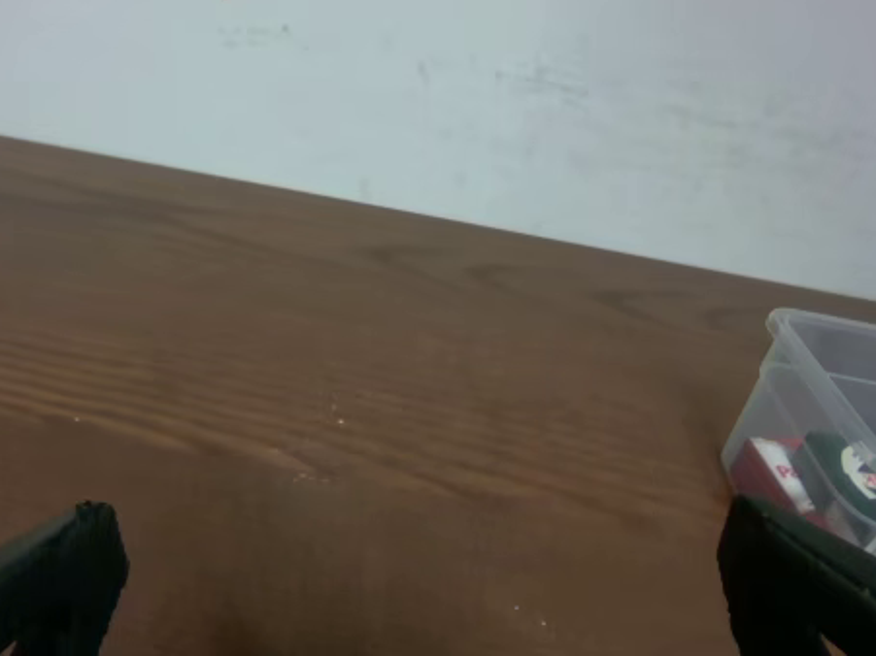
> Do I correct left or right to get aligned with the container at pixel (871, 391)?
right
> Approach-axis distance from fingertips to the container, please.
234 millimetres
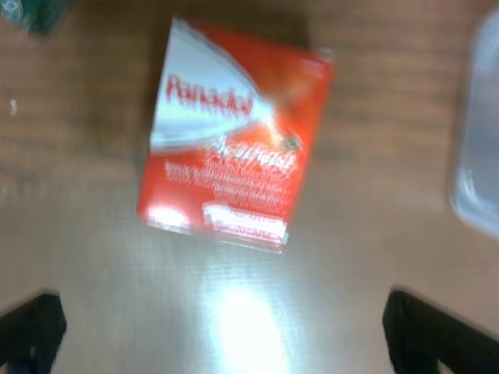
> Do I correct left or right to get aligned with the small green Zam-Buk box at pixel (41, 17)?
left
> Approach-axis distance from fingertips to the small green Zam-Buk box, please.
96 millimetres
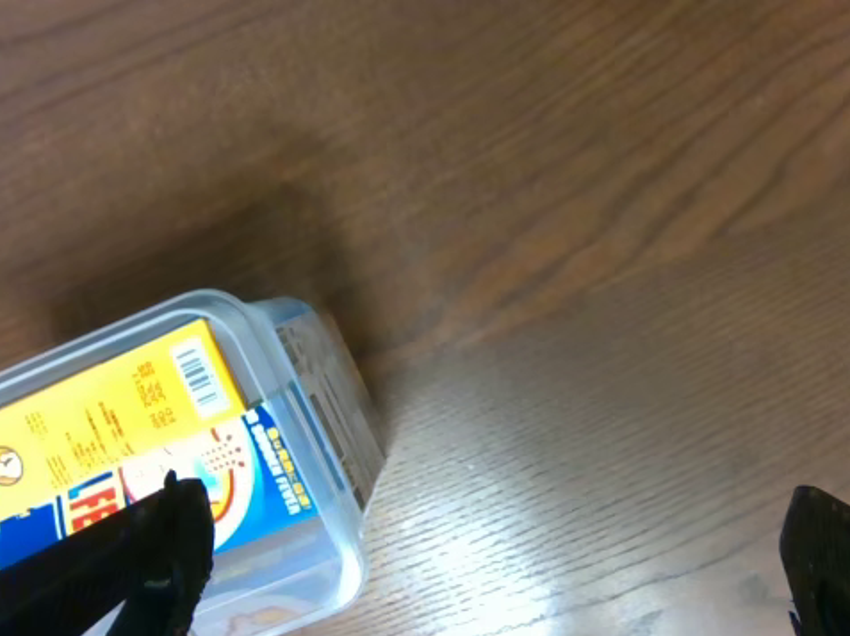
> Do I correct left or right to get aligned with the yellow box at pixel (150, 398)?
left
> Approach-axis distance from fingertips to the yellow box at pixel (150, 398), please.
111 millimetres
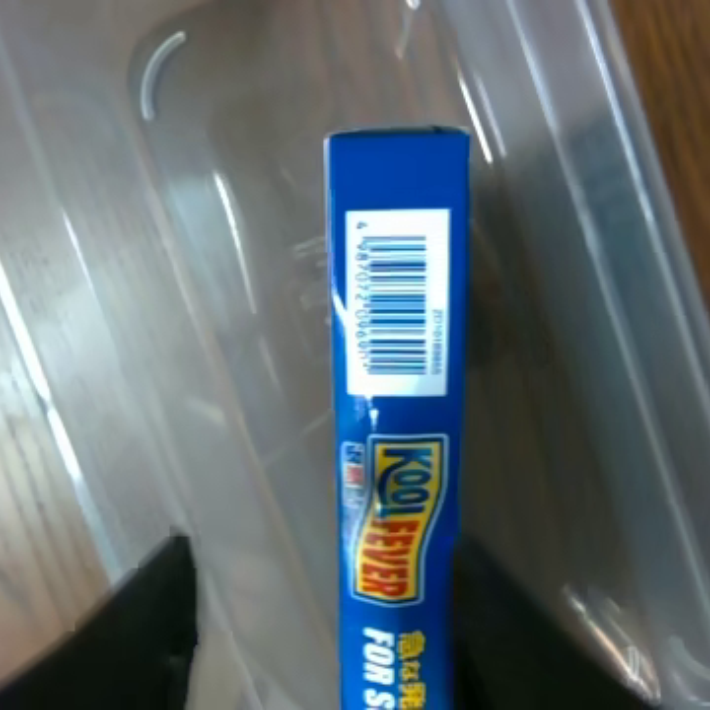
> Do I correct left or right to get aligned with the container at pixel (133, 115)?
left
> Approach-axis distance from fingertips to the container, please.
168 millimetres
